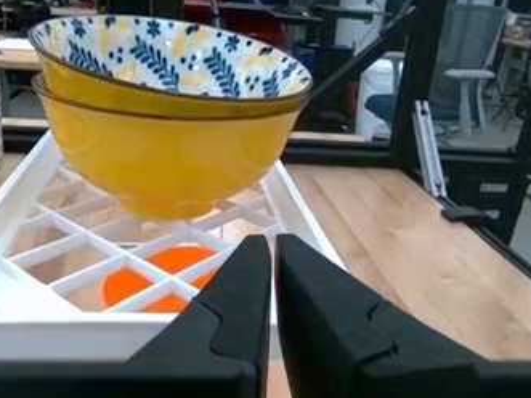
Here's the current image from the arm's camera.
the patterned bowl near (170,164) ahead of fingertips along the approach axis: 8.0 cm.
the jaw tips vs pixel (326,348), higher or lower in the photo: Higher.
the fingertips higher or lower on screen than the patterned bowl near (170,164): Lower.
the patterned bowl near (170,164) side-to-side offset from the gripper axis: Left: 3.1 cm.
